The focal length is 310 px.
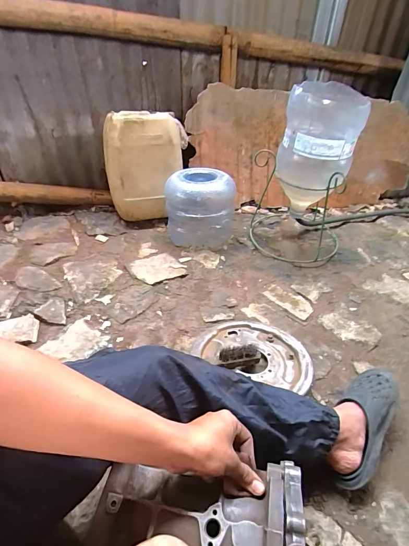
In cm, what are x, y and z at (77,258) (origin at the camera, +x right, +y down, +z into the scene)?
(-45.0, -5.1, 111.6)

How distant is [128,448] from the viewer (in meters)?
0.336

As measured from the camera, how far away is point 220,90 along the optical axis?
123.6cm

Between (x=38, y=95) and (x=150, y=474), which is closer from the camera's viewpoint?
(x=150, y=474)

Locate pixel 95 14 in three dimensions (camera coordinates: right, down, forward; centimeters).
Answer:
(-33.6, -79.7, 97.3)

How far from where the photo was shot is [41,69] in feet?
3.553

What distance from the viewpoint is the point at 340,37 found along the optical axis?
142.6cm

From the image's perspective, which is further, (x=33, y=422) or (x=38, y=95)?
(x=38, y=95)

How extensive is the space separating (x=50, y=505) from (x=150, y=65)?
130.3 centimetres

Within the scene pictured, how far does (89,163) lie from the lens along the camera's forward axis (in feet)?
4.412

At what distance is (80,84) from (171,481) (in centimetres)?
126.9

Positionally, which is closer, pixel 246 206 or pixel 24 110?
pixel 24 110

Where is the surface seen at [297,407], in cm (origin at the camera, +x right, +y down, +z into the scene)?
(17.2, 24.9, 58.4)

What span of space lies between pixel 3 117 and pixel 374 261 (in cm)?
146.0

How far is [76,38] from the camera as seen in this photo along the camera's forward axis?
3.374ft

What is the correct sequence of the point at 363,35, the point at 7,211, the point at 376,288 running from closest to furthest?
1. the point at 376,288
2. the point at 7,211
3. the point at 363,35

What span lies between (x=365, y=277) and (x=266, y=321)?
42.3 cm

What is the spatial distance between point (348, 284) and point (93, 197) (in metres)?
1.088

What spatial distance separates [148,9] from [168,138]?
0.474 meters

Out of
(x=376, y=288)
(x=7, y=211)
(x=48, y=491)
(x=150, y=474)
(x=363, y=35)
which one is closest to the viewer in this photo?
(x=48, y=491)

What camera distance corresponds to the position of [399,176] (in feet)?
4.953

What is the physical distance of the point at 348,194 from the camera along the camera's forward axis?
1.553m

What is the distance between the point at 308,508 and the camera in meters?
0.589
